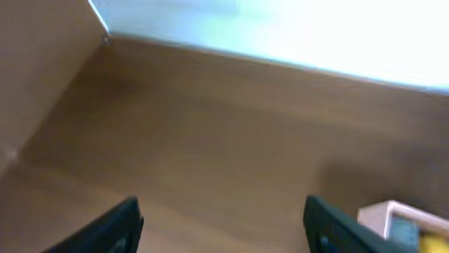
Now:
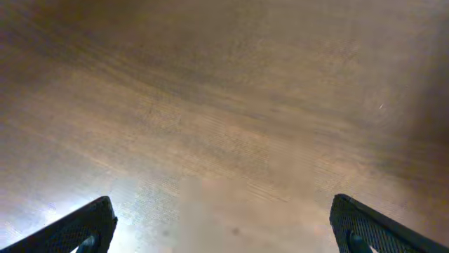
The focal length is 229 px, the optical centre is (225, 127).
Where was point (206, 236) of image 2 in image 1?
out of view
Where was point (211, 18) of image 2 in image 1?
[199, 162]
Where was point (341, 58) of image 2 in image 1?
[272, 188]
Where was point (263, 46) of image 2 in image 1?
[230, 180]
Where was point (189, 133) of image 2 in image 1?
[187, 237]
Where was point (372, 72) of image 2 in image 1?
[289, 196]
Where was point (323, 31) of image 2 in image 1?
[262, 172]
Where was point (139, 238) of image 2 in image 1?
out of view
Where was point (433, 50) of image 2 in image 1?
[317, 185]
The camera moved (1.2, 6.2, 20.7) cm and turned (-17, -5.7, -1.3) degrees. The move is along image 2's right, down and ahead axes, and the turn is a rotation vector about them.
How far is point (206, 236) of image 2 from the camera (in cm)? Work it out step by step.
Same point in image 1: out of view, so can't triangulate
Depth by eye ≈ 23.5 cm
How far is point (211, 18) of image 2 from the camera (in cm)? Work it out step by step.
Same point in image 1: (199, 162)
Lens distortion: small
Without the rotation = (199, 162) rotated by (17, 5.7, 1.3) degrees = (222, 93)
Disparity in y = 93 - 18 = 75 px
Pixels from centre = 93 - 127 = -34 px
Depth = (focal length * move down - pixels from centre * move ahead) / disparity = (229 * 6.2 - (-34) * 20.7) / 75 = (1419.8 - (-703.8)) / 75 = 2123.6 / 75 = 28.3 cm
